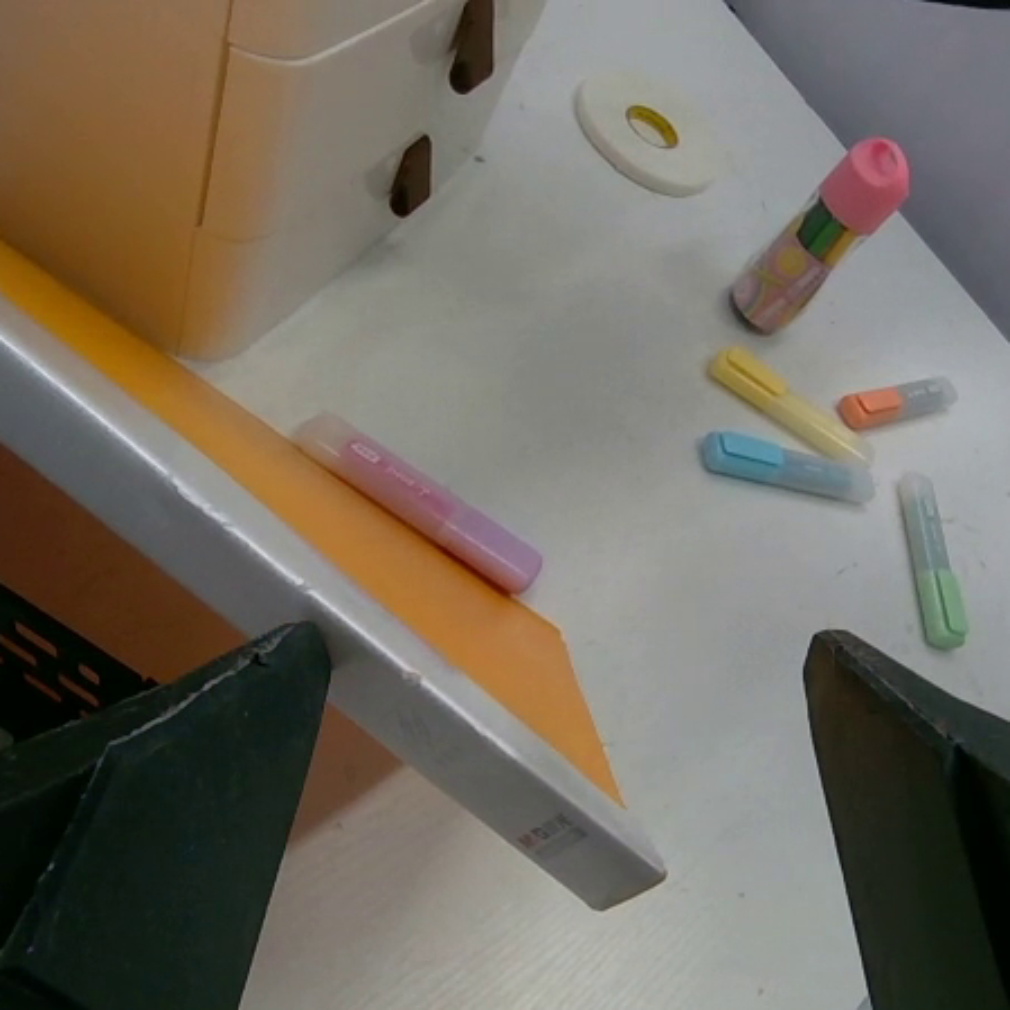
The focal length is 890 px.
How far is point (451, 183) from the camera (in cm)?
50.9
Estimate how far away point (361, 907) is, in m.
0.31
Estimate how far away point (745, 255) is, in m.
0.61
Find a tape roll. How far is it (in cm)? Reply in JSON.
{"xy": [644, 131], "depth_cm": 62.0}
